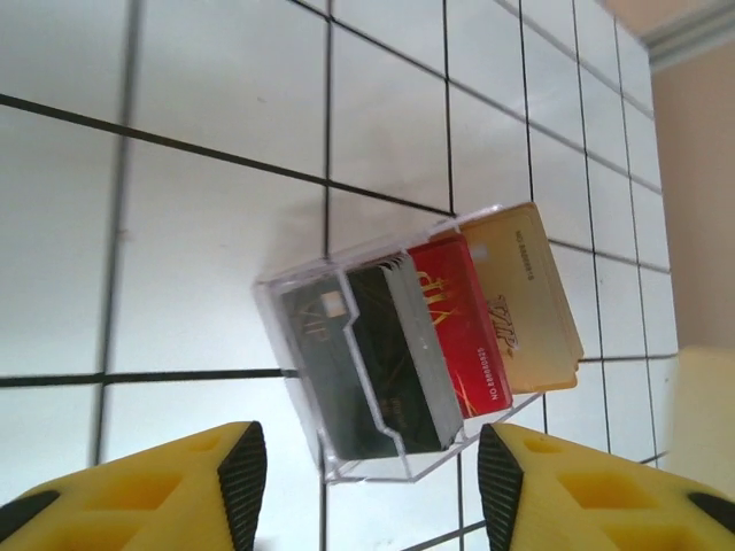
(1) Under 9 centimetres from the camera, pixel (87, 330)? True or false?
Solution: False.
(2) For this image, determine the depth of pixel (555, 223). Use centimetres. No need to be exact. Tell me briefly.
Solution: The image puts pixel (555, 223) at a depth of 39 centimetres.
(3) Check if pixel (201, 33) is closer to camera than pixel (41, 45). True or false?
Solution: False.
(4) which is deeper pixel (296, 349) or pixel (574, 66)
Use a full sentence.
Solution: As for pixel (296, 349) and pixel (574, 66), the farther away is pixel (574, 66).
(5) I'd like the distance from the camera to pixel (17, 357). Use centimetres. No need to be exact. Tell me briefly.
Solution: In camera coordinates, pixel (17, 357) has a depth of 16 centimetres.
